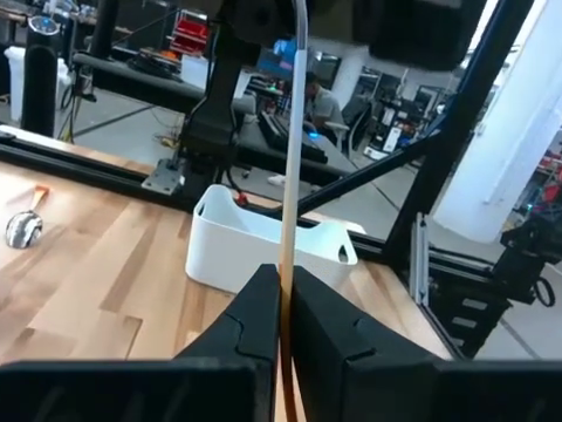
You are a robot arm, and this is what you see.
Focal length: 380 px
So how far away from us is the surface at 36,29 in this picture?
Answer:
The surface at 36,29 lies at roughly 153 cm from the camera.
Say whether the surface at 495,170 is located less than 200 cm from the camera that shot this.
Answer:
no
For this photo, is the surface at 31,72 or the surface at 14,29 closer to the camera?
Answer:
Out of the surface at 31,72 and the surface at 14,29, closest to the camera is the surface at 31,72.
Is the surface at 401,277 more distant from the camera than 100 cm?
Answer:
no
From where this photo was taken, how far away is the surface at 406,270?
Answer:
The surface at 406,270 lies at roughly 66 cm from the camera.
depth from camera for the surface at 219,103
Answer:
The camera is separated from the surface at 219,103 by 55 cm.
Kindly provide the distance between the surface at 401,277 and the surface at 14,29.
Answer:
The distance separating the surface at 401,277 and the surface at 14,29 is roughly 477 cm.
